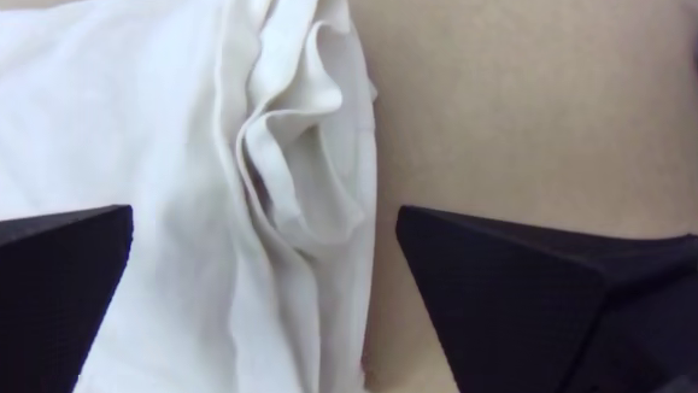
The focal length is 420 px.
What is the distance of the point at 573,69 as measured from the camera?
0.207 metres

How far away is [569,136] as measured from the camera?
0.203 metres

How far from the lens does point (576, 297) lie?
0.055 m

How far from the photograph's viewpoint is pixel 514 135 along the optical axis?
7.99 inches

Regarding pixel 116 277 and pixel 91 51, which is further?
pixel 91 51

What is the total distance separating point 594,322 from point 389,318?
0.488 feet

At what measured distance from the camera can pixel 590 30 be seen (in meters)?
0.210

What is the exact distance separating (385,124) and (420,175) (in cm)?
3.0

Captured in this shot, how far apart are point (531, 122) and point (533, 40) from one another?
0.049m

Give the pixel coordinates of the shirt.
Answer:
[176, 147]

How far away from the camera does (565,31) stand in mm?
209

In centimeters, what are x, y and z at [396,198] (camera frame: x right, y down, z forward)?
(2.3, 0.1, 19.9)

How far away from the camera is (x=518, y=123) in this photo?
20.4 cm

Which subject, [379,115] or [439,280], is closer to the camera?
[439,280]

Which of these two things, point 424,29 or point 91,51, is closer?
point 91,51

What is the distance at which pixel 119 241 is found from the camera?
0.289 ft

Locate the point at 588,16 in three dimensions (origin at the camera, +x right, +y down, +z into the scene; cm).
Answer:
(15.6, -10.0, 21.0)

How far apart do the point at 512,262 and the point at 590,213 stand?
0.545 feet
